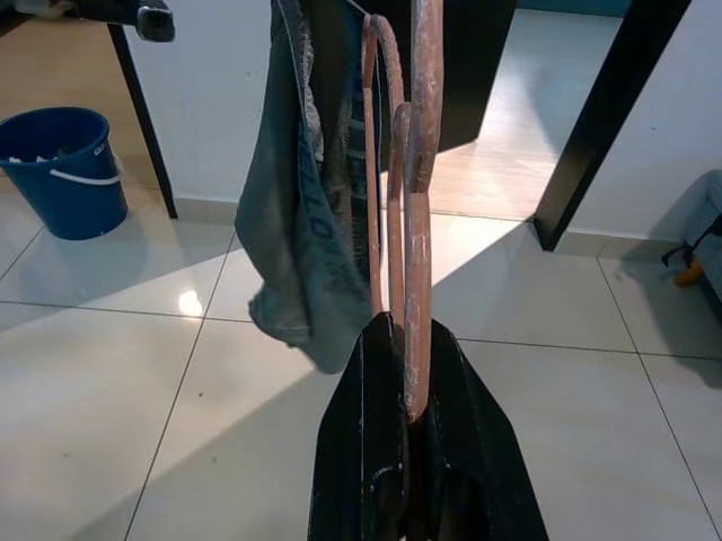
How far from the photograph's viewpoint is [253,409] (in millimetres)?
951

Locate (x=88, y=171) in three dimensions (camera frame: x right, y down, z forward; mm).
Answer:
(-660, -225, 1093)

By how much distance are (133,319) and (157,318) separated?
0.054m

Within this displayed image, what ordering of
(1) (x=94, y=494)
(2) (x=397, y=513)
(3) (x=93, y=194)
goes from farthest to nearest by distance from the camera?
(3) (x=93, y=194) > (1) (x=94, y=494) > (2) (x=397, y=513)

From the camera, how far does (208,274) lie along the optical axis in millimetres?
1168

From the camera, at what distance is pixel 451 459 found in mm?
62

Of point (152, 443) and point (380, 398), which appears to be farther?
point (152, 443)

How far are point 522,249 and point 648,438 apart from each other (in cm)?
53.8

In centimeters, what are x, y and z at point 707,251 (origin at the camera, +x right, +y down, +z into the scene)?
(78.2, -2.9, 102.1)

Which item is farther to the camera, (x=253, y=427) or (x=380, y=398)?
(x=253, y=427)

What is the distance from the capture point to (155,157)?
1139 millimetres

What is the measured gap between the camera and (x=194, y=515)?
0.833 meters

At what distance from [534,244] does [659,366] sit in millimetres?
428

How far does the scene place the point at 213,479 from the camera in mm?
869

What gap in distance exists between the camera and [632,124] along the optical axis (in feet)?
3.269

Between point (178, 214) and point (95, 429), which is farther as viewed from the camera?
point (178, 214)

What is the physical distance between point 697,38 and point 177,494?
1.317 metres

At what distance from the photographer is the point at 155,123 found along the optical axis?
107.6cm

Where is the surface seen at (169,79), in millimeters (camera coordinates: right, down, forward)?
(-422, -408, 994)

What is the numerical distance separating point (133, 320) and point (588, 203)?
1.154m

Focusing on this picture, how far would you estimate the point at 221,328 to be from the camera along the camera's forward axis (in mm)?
1071

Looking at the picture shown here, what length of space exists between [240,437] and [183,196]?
26.03 inches

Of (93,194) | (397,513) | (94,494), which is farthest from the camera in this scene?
(93,194)
